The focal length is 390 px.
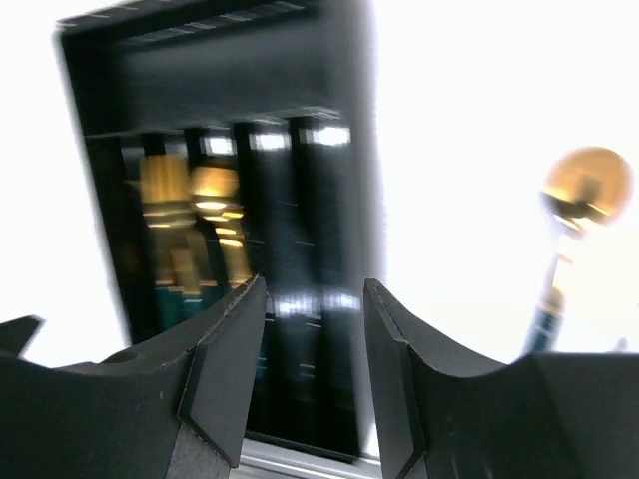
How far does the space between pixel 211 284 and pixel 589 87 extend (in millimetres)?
293

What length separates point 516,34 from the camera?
21.8cm

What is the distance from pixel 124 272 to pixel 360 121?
0.236m

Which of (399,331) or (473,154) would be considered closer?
(399,331)

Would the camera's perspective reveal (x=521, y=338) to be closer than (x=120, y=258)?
Yes

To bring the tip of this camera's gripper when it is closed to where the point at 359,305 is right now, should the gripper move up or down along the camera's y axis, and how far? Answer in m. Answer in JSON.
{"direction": "down", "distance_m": 0.033}

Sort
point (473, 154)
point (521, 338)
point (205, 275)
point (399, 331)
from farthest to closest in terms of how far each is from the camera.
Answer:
point (205, 275)
point (521, 338)
point (473, 154)
point (399, 331)

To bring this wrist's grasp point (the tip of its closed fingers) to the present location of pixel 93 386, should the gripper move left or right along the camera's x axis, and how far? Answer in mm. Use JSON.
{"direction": "left", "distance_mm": 21}

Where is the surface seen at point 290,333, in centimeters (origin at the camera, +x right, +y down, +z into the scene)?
(-3.2, 8.0, 32.4)

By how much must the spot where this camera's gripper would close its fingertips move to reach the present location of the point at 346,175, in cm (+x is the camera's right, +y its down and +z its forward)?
(1.9, -6.1, 12.1)

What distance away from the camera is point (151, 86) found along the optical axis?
293 mm

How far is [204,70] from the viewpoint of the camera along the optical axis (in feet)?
0.917

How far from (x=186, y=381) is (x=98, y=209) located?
0.293m

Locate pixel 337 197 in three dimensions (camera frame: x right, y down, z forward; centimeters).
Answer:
(0.7, -2.8, 27.7)

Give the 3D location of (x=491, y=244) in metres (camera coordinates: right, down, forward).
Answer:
(0.106, 0.005, 0.254)

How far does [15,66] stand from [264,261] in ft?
1.007

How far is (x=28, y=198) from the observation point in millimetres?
412

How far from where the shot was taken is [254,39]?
263mm

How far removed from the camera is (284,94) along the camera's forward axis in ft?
0.876

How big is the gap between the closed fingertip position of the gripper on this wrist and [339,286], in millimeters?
150

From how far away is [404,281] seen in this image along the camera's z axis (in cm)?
28.3

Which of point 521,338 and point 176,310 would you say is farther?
point 176,310

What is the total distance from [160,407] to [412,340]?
51 mm

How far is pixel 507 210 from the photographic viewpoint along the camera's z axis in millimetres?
245

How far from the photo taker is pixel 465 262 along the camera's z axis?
0.866 feet

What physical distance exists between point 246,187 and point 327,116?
0.268ft

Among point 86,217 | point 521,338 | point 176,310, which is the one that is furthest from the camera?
point 86,217
